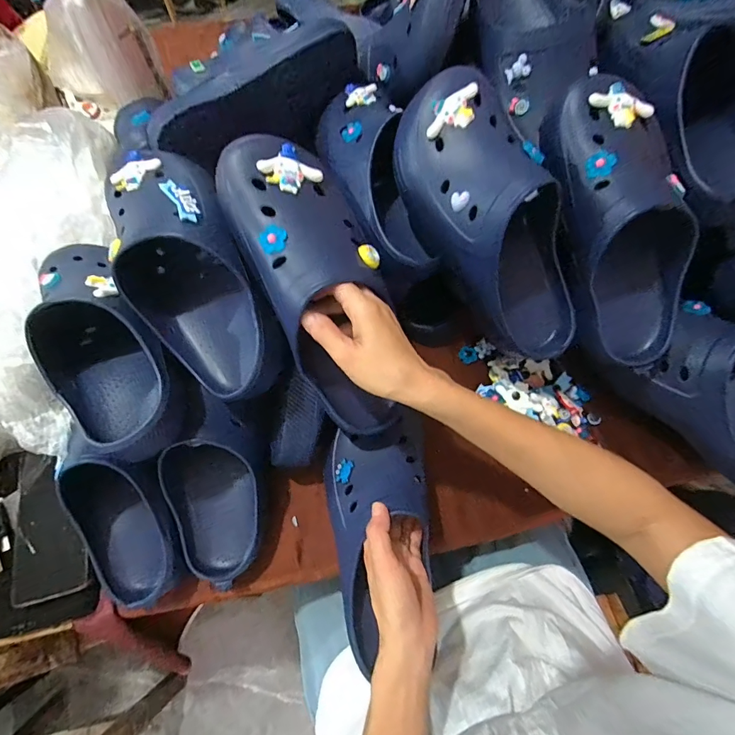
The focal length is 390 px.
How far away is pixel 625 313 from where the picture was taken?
0.42 meters

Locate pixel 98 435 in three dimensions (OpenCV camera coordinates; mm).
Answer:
(-243, 62, 357)

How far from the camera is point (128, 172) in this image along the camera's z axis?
402 mm

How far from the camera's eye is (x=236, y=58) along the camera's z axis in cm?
48.0

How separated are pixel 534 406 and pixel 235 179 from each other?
42.1 cm

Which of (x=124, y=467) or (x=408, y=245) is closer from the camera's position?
(x=124, y=467)

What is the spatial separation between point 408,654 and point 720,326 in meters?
0.45

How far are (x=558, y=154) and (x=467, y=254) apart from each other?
0.461ft

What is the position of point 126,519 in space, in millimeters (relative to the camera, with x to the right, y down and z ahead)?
(-261, 164, 427)

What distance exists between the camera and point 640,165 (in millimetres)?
371

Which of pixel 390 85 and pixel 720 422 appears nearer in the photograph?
pixel 720 422

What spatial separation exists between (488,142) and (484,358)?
27.3cm

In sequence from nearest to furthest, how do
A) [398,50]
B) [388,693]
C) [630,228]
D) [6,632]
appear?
[388,693]
[630,228]
[6,632]
[398,50]

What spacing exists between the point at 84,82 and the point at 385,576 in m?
0.86

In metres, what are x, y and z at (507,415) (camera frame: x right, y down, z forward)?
(0.113, 0.039, 0.318)

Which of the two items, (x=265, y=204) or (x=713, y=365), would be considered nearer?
(x=265, y=204)

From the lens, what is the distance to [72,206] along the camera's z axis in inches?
18.14

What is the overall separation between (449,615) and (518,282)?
42.1 centimetres

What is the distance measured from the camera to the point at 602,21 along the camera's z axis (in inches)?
19.91

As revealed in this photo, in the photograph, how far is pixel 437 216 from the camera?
411mm

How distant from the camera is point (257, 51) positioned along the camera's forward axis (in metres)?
0.48

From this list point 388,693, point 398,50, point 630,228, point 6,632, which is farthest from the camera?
point 398,50

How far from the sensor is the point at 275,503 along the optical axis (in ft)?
1.55
